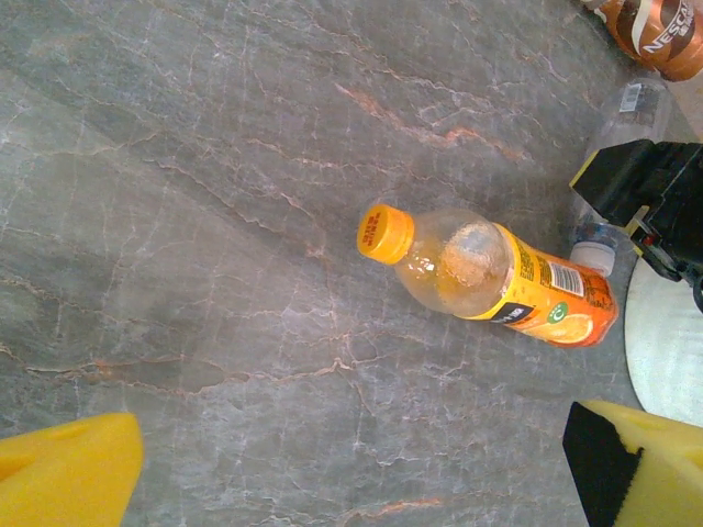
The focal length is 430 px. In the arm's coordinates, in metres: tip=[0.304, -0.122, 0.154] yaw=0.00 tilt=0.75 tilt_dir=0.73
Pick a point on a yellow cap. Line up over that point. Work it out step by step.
Yellow cap: at (387, 230)
Where the gripper would land: (190, 343)
Offset right in the image ~ 0.087 m
Offset up in the image ~ 0.055 m
Image right, in the arm's axes = (cos(yaw), sin(yaw)) = (cos(0.00), sin(0.00)) = (1.000, 0.000)
Image up, in the arm's axes = (-sin(yaw), cos(yaw)) = (0.000, 1.000)
Move = offset right * image right + offset up * image up = 0.087 * (1.000, 0.000) + 0.055 * (0.000, 1.000) = (0.087, 0.055) m
Target = tip + move = (0.304, -0.122) + (0.087, 0.055) = (0.391, -0.067) m
Distance to move = sqrt(0.087**2 + 0.055**2) = 0.103 m
Lined up already (within 0.02 m)? 0.103 >= 0.02, so no
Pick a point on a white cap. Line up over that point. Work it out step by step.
White cap: at (591, 255)
Where the gripper would land: (190, 343)
Offset right in the image ~ 0.297 m
Offset up in the image ~ 0.044 m
Image right, in the arm's axes = (cos(yaw), sin(yaw)) = (cos(0.00), sin(0.00)) = (1.000, 0.000)
Image up, in the arm's axes = (-sin(yaw), cos(yaw)) = (0.000, 1.000)
Move = offset right * image right + offset up * image up = 0.297 * (1.000, 0.000) + 0.044 * (0.000, 1.000) = (0.297, 0.044) m
Target = tip + move = (0.304, -0.122) + (0.297, 0.044) = (0.601, -0.078) m
Distance to move = sqrt(0.297**2 + 0.044**2) = 0.300 m
Lined up already (within 0.02 m)? 0.300 >= 0.02, so no
